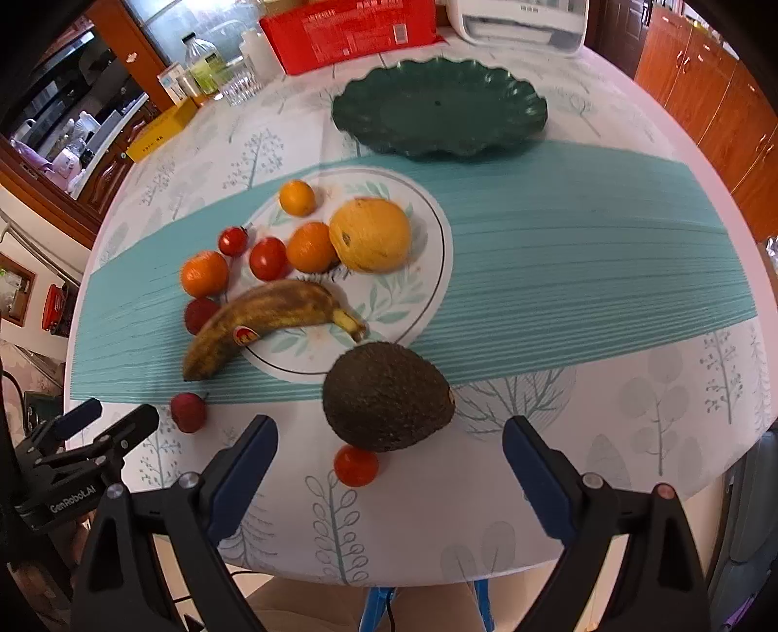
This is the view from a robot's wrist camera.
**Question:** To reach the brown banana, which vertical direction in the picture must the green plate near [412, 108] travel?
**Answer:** Down.

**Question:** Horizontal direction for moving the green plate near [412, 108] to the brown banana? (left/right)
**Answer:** Left.

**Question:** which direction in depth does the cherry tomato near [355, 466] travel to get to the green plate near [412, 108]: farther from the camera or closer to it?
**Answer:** Farther.

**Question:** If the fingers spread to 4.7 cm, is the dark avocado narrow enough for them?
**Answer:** Nope.

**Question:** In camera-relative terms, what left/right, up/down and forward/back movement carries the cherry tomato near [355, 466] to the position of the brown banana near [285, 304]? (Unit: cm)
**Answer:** Left by 5.0 cm, then up by 9.7 cm, then forward by 3.0 cm.

